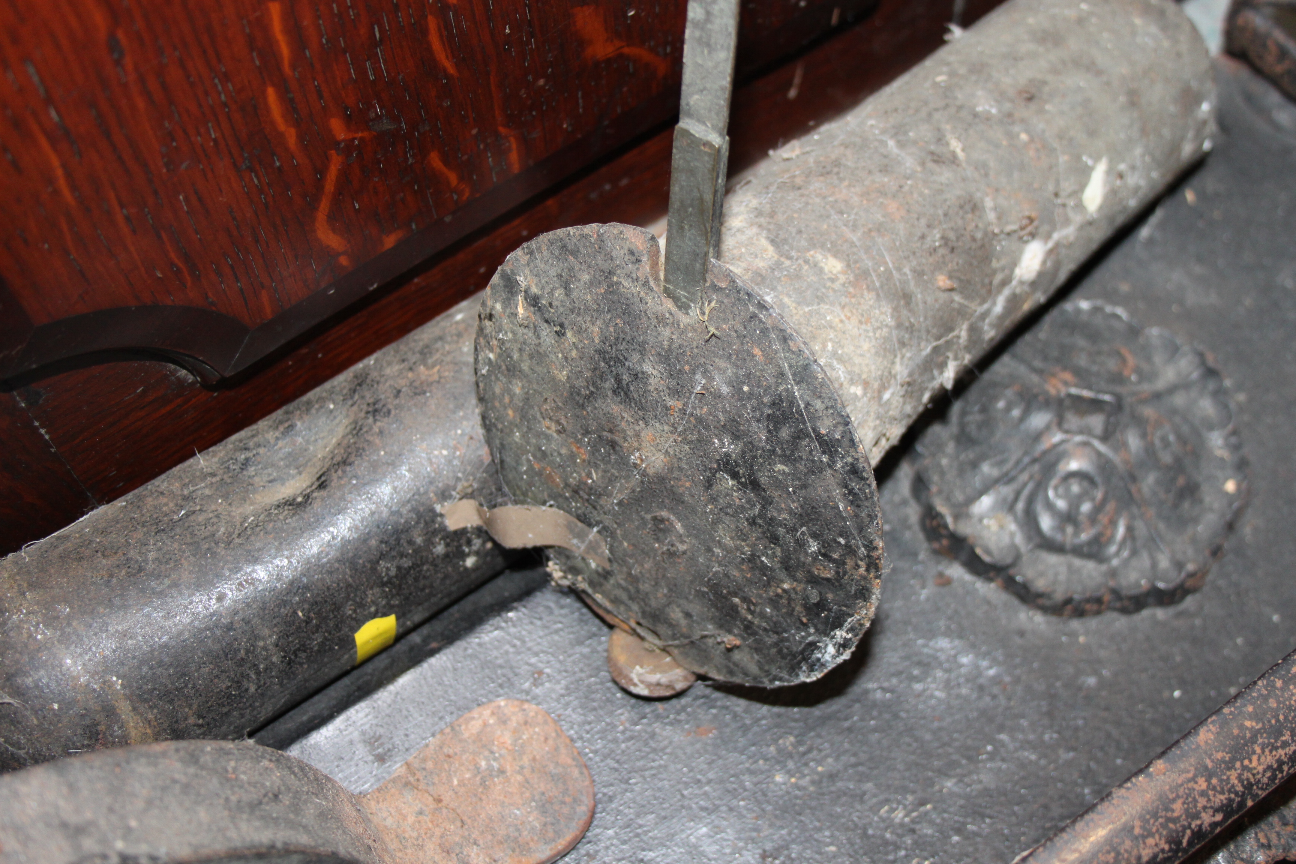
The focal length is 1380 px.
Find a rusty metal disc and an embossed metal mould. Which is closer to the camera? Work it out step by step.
Rusty metal disc: pixel (683, 458), depth ≈ 35.2 cm
Embossed metal mould: pixel (1088, 468), depth ≈ 46.3 cm
Compare the depths: 35.2 < 46.3
Closer: rusty metal disc
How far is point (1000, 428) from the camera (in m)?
0.473
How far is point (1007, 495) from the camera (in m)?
0.463
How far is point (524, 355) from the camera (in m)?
0.369
